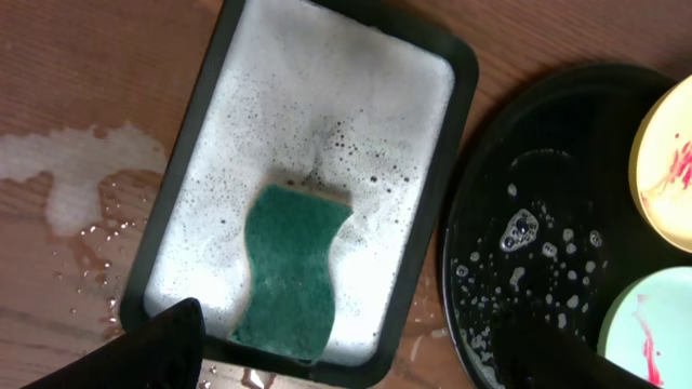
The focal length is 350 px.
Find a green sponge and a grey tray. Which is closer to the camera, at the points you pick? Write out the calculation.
Green sponge: at (292, 269), depth ≈ 24.9 cm
Grey tray: at (460, 103), depth ≈ 29.6 cm
Depths: 24.9 < 29.6
Answer: green sponge
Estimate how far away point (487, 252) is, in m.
0.31
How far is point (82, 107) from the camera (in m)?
0.24
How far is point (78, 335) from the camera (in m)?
0.25
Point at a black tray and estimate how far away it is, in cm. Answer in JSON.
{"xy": [488, 205], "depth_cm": 30.8}
